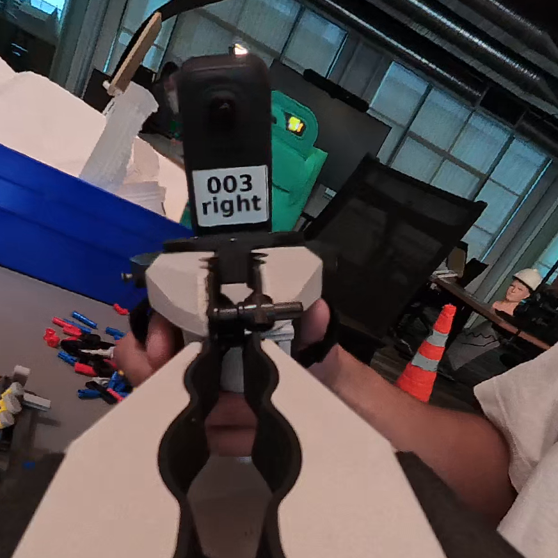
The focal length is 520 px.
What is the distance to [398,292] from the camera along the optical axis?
4.312ft

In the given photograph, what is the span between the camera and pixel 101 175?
0.467m

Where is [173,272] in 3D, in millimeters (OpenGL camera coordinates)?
(-38, 1, -185)

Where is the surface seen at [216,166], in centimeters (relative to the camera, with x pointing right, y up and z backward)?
(-3.4, 5.4, -28.6)

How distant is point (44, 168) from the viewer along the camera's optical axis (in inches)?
17.74

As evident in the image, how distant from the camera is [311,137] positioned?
140.5cm

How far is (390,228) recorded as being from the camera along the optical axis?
1440mm

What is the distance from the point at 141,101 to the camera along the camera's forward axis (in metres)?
0.442

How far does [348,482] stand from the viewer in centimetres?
8.5

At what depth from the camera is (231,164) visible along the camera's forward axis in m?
0.286

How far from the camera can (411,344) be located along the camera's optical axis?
4758 millimetres
